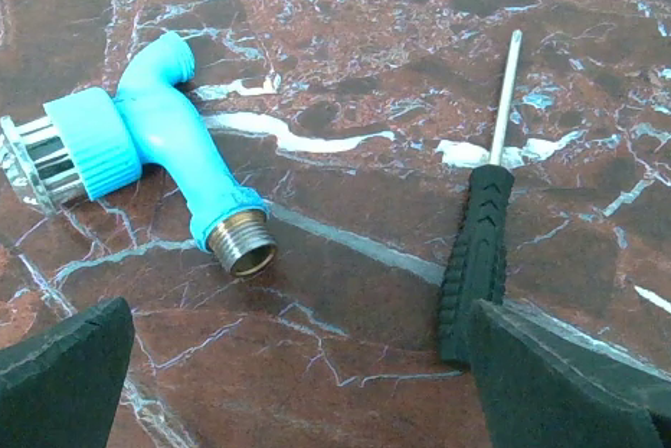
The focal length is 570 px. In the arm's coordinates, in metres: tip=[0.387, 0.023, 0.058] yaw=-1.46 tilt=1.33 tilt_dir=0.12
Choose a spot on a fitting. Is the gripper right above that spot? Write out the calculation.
Fitting: at (176, 153)
Going straight down, the gripper lands at: (292, 357)
Offset right in the picture ≈ -0.040 m
Offset up in the picture ≈ 0.068 m
Picture right, in the arm's axes = (cos(yaw), sin(yaw)) = (cos(-1.46), sin(-1.46)) = (0.111, -0.994)
Picture up, in the arm's axes = (-sin(yaw), cos(yaw)) = (0.994, 0.111)
Move = offset right × picture right + offset up × picture up = -0.040 × (0.111, -0.994) + 0.068 × (0.994, 0.111) = (0.063, 0.047) m
Goal = tip + move = (0.387, 0.023) + (0.063, 0.047) = (0.450, 0.070) m
Distance to move = √(0.063² + 0.047²) = 0.079 m
Lined up (within 0.02 m)? 0.079 ≥ 0.02, so no
